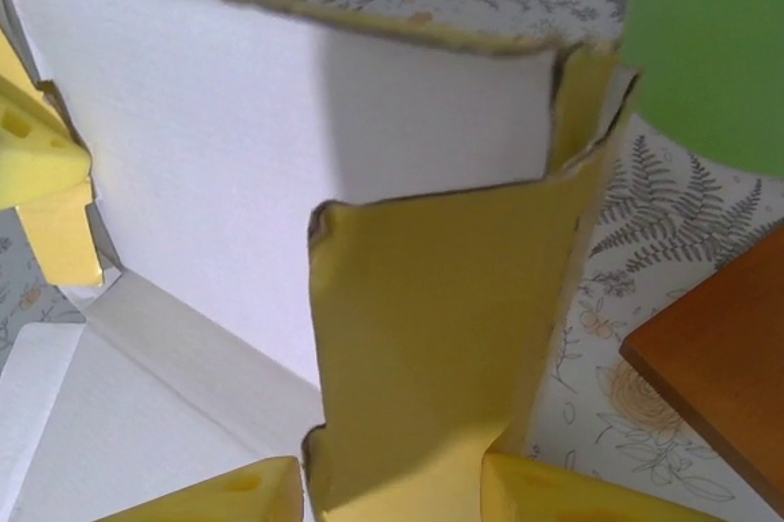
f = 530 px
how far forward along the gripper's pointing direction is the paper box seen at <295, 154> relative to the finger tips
7.5 cm.

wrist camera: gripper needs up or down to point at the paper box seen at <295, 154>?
Up.

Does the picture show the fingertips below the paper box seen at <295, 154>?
Yes.

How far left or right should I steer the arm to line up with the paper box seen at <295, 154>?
2.5 cm to the left.

